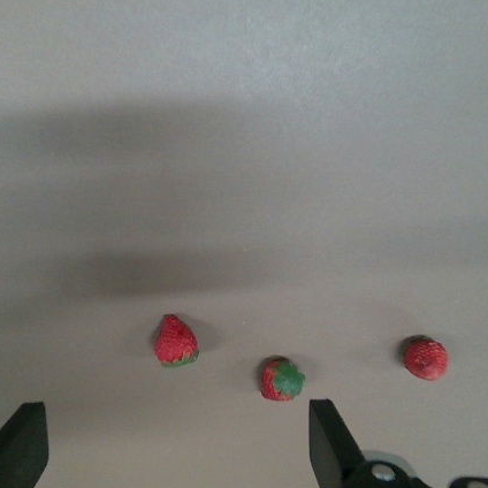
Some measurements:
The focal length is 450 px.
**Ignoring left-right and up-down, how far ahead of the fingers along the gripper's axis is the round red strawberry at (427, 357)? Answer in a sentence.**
The axial distance from the jaws to the round red strawberry at (427, 357) is 6.1 in.

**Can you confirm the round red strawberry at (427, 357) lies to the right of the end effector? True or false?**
True.

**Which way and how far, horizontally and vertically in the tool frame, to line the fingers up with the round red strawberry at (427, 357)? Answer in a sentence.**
The sideways and vertical offset from the gripper's axis to the round red strawberry at (427, 357) is 6.8 in to the right and 1.7 in down.

